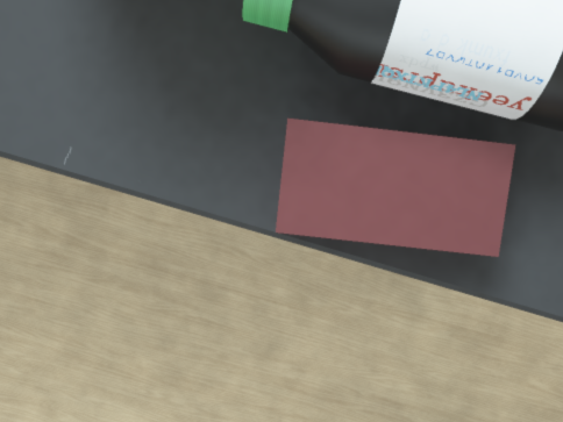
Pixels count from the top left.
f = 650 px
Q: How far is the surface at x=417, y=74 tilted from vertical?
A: 29 deg
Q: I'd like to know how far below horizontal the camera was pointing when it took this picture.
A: 87 deg
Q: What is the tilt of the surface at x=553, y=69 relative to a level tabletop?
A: 31 deg
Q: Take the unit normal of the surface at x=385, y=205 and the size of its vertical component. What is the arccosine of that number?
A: 0 deg
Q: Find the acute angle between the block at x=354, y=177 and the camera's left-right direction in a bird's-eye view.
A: 6 deg
